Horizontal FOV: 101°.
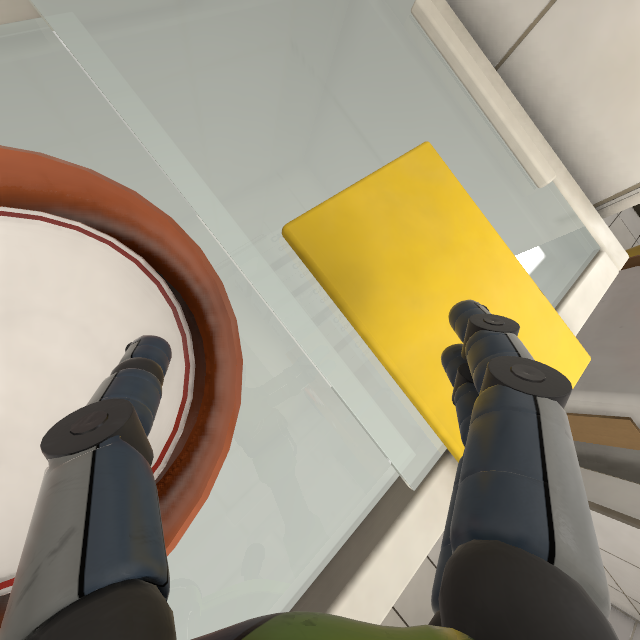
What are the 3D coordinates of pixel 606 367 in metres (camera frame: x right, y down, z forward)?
(0.969, 0.161, 0.882)

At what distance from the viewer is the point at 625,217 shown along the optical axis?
1943 mm

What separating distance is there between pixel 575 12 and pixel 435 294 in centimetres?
38.2

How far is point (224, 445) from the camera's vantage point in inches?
5.98

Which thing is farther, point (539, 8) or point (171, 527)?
point (539, 8)

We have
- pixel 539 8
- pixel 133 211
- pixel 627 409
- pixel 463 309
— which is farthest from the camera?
pixel 627 409

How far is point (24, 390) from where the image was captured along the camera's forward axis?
165 millimetres

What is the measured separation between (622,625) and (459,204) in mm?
1692

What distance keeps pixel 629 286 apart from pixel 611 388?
25.97 inches

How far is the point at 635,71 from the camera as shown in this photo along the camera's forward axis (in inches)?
11.51

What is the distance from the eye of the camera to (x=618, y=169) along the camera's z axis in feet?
1.129

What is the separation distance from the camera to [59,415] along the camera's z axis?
16.8 centimetres

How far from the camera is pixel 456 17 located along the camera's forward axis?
13.90 inches

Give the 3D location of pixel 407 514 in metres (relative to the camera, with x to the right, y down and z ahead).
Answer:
(0.071, 0.157, 0.211)

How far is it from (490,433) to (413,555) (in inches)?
8.95

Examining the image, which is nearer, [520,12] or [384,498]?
[384,498]

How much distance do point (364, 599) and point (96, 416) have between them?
232mm

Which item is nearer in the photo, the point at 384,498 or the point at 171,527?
the point at 171,527

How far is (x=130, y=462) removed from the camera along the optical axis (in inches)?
2.46

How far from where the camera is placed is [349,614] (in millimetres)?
186

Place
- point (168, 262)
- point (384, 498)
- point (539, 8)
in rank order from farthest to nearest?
point (539, 8) > point (384, 498) > point (168, 262)

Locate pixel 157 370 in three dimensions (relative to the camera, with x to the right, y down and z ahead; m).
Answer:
(-0.065, 0.020, 0.105)

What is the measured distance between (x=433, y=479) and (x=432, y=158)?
0.310 m
